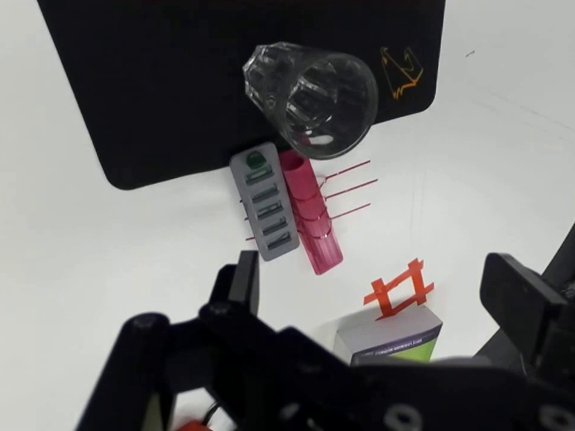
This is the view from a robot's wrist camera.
The spot at pixel <460, 79> nearer to the lens than the spot at pixel <335, 289>? (Y/N)
Answer:
Y.
In this picture, how far from the camera is the spot at pixel <109, 276>? A rough figure will do. Spell it out.
Answer:
Seventeen inches.
Does the spot at pixel <347, 294> or the spot at pixel <131, 80> sit farther from the camera?
Answer:
The spot at pixel <347, 294>.
Let me check the distance from the spot at pixel <109, 276> to the spot at pixel <131, 80>. A rough figure will do. Spell it out.
Answer:
Eight inches.
What's the camera depth reading for the spot at pixel <75, 122>? A rough figure will do. Spell it out.
Answer:
Fourteen inches.
